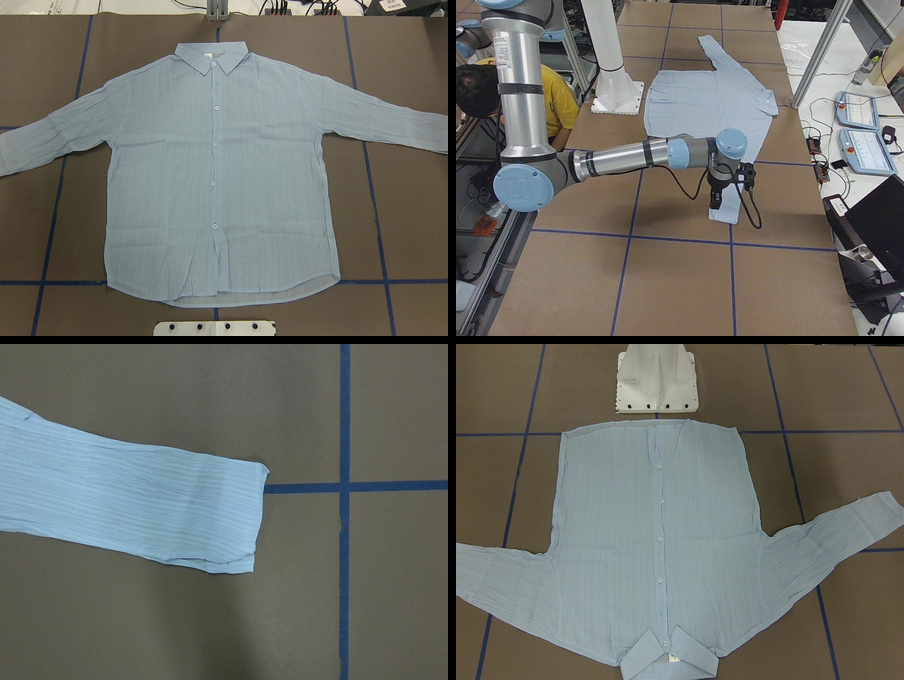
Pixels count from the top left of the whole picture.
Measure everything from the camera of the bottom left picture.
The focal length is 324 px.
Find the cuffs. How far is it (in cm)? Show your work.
Pixel: (241, 512)
Endpoints: (228, 571), (247, 462)
Apparent span = sqrt((247 - 228)**2 + (571 - 462)**2) = 111 px
Real span ~ 11.7 cm
Distance from the camera = focal length * real span / apparent span = 324 * 11.7 / 111 = 34.2 cm
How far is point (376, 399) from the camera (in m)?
0.329
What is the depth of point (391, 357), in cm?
32.5
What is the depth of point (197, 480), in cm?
34.6
